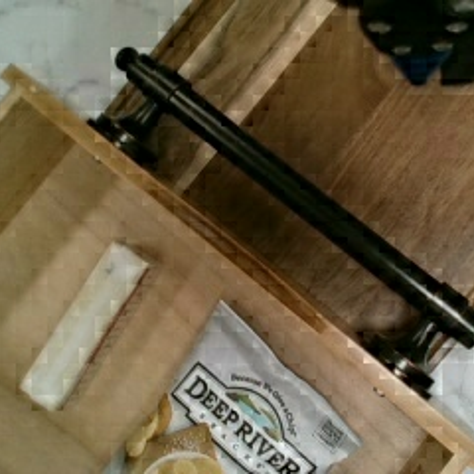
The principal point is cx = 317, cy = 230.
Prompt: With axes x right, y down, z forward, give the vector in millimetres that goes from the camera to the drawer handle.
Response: (-8, -18, 374)

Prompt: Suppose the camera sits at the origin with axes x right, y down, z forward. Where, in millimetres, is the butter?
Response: (-156, 65, 412)

